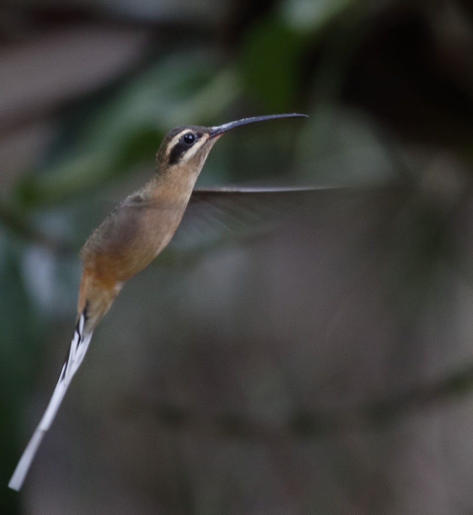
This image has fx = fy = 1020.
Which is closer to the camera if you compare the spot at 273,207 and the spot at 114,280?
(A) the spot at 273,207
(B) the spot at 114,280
(B) the spot at 114,280
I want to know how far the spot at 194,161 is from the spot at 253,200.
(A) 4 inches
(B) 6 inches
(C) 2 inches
(A) 4 inches
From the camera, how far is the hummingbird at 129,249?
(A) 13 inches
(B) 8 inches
(A) 13 inches
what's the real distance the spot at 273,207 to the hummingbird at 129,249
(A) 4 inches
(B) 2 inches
(A) 4 inches
